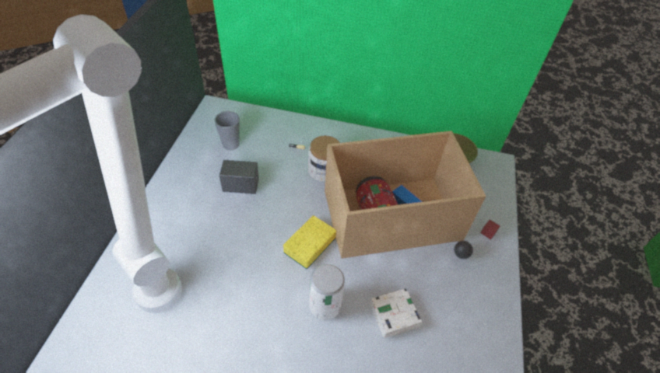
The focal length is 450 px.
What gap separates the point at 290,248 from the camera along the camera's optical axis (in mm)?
1008

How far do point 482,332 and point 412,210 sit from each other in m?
0.291

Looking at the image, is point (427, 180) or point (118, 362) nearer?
point (118, 362)

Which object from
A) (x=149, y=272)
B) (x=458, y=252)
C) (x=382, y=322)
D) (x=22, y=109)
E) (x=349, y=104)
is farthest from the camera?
(x=349, y=104)

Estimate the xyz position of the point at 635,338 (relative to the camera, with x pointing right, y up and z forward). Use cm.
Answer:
(125.7, -62.6, 187.3)

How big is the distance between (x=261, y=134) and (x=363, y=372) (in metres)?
0.698

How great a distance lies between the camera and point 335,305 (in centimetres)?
89.4

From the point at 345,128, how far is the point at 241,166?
349 millimetres

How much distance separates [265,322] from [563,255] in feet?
5.575

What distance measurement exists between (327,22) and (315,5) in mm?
56

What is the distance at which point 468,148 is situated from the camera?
1.262 m

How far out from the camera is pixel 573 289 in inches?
78.87

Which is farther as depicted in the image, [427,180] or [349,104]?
[349,104]

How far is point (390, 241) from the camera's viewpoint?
101.9cm

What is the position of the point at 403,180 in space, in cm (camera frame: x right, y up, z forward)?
(19.1, 1.5, 117.9)

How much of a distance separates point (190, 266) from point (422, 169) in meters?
0.607

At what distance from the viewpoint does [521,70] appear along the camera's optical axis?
4.145 feet

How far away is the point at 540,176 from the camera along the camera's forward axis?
7.972ft

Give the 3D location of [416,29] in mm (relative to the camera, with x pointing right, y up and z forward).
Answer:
(237, 430, 1242)

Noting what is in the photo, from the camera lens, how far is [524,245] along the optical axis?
84.25 inches

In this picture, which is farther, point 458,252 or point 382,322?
point 458,252

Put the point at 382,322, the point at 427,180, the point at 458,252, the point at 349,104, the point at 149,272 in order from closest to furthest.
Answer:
the point at 149,272 → the point at 382,322 → the point at 458,252 → the point at 427,180 → the point at 349,104

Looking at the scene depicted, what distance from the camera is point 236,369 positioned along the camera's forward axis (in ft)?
2.851
